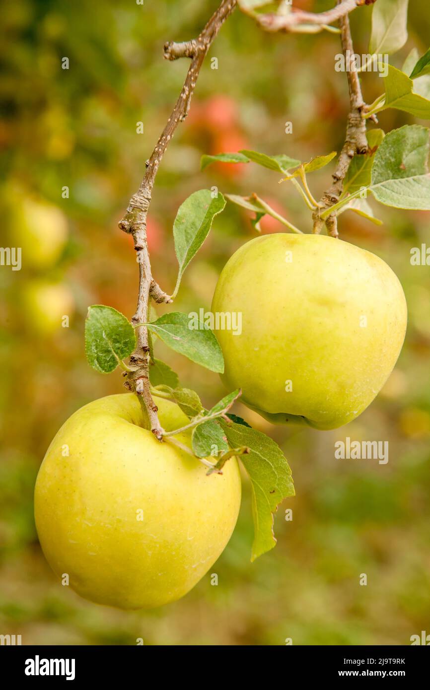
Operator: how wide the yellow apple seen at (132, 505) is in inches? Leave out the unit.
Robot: 3.1
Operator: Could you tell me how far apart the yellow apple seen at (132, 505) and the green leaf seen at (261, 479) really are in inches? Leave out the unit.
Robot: 2.0
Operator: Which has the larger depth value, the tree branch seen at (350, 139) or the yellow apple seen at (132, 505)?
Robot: tree branch
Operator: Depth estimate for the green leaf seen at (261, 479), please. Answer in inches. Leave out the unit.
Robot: 13.4
